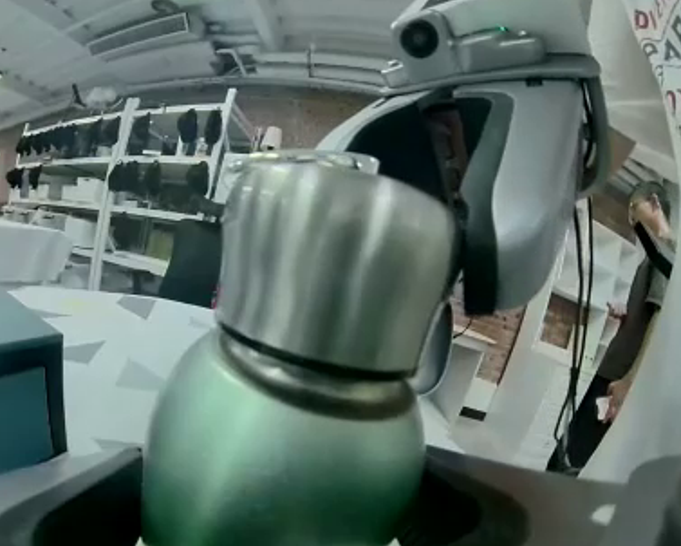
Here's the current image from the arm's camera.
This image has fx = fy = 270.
Looking at this photo, is the spot at pixel x=288, y=75 or the spot at pixel x=159, y=125 farther from where the picture was taken?
Answer: spot at pixel x=288, y=75
does the spot at pixel x=161, y=517 exceed 0.04 m in distance from the camera
Answer: Yes
The spot at pixel x=83, y=152: more than 0.9 m from the lens or not?
Answer: Yes
Which of the spot at pixel x=342, y=489 and the spot at pixel x=156, y=143 is the camera farther from?
Answer: spot at pixel x=156, y=143
Between the spot at pixel x=161, y=517 and the spot at pixel x=302, y=512, how far is it in m? Digits only.
Answer: 0.05
Is the spot at pixel x=302, y=512 at less than 0.02 m from the camera?
Answer: No
Can you estimate how far the spot at pixel x=159, y=125 is from the spot at pixel x=288, y=75 in m? Digits only.
Answer: 1.21
Give an estimate of the distance between the spot at pixel x=83, y=152 and the spot at pixel x=342, y=489. (in m) Digits only.
Answer: 3.15
